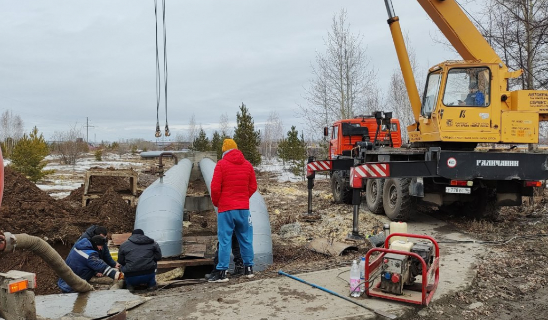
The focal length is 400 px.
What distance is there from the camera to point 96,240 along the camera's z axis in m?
5.62

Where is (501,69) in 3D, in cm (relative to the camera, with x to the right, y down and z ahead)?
(439, -174, 767)

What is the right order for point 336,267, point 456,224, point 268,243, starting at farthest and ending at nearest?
point 456,224
point 268,243
point 336,267

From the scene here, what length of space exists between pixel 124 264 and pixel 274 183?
679 inches

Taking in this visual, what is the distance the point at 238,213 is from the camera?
5.57 meters

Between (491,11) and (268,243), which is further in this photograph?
(491,11)

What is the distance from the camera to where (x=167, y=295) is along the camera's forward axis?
4.62 meters

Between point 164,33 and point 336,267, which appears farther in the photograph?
point 164,33

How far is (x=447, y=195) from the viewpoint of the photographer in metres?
8.51

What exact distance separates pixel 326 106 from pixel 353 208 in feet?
71.3

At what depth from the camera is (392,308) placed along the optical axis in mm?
4053

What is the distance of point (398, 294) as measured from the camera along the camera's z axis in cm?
420

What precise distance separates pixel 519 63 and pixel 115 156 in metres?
53.7

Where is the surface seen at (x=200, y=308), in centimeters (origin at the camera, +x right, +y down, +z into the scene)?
(-74, 151, 410)

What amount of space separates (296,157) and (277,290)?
2488cm

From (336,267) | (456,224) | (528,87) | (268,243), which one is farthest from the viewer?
(528,87)

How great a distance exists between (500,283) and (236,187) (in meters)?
3.60

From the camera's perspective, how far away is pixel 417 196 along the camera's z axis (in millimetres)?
8156

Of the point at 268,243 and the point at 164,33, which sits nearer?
the point at 268,243

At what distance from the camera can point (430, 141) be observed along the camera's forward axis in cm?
792

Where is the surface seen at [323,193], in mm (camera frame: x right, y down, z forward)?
(2079, 1389, 16893)

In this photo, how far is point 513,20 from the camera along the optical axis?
1239cm

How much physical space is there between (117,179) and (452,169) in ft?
30.5
